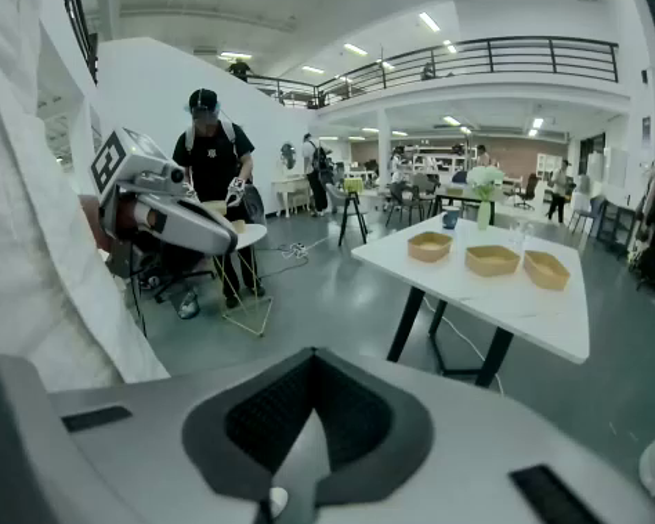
How much more remote from the camera is the surface at (459,73) than the surface at (133,217)? -> 8.7 ft
How much more remote from the camera is the surface at (420,109) than the surface at (368,249)? -> 10.0 ft
How much more remote from the camera is the surface at (290,101) than the surface at (386,278)? -> 8.4 ft
please estimate depth for the surface at (347,282) -> 6.3 ft
